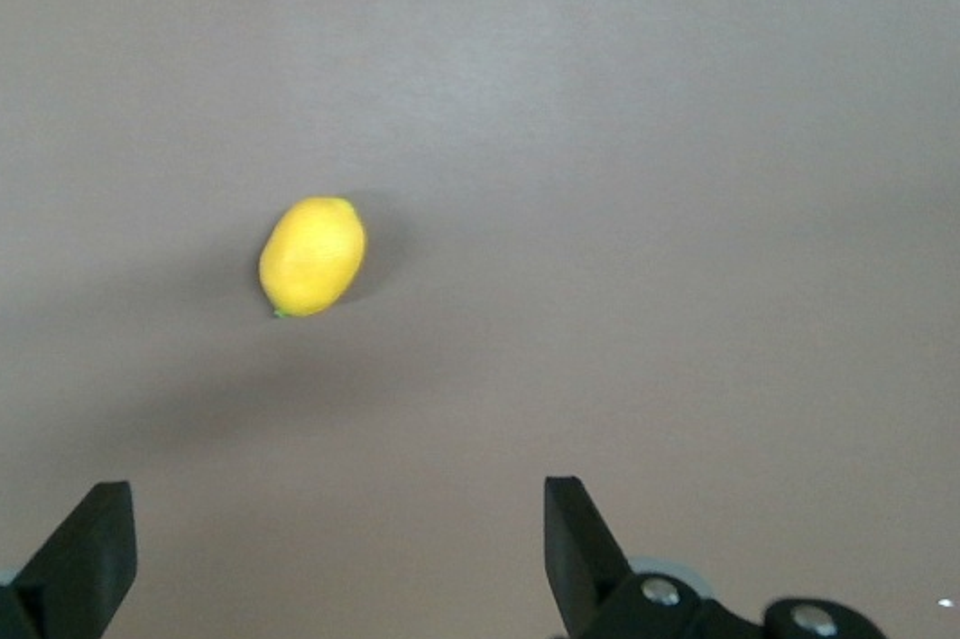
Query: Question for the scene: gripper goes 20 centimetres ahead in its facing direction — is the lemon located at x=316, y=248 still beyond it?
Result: yes
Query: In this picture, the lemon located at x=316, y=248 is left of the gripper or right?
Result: left
